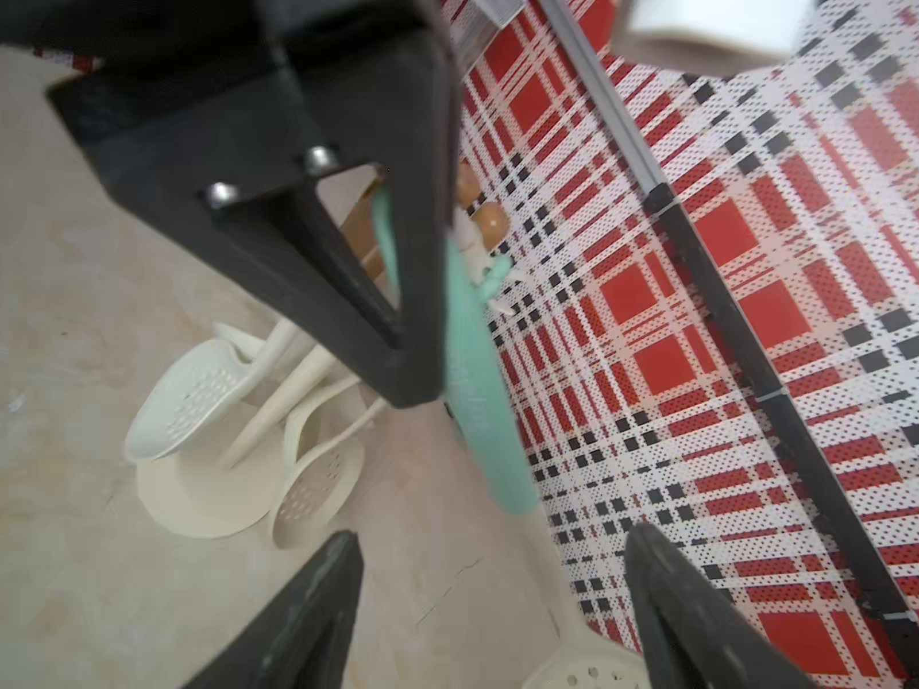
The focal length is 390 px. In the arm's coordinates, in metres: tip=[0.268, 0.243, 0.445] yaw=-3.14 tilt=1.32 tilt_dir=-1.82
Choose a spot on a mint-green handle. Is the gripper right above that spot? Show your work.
Mint-green handle: at (477, 395)
Where the gripper would land: (133, 670)
Error right in the picture ≈ -0.009 m, after correcting for the viewing angle (in raw pixels, the point is right of the landing spot)
Error up in the picture ≈ 0.040 m
Picture right, in the arm's axes = (cos(yaw), sin(yaw)) = (cos(-3.14), sin(-3.14)) = (-1.000, -0.002)
Picture up, in the arm's axes = (-sin(yaw), cos(yaw)) = (0.002, -1.000)
Move = error right × picture right + error up × picture up = -0.009 × (-1.000, -0.002) + 0.040 × (0.002, -1.000) = (0.009, -0.040) m
New position = tip + move = (0.268, 0.243) + (0.009, -0.040) = (0.277, 0.203) m
Length of the move = √(0.009² + (-0.040)²) = 0.041 m
Lined up (within 0.02 m)? 0.041 ≥ 0.02, so no
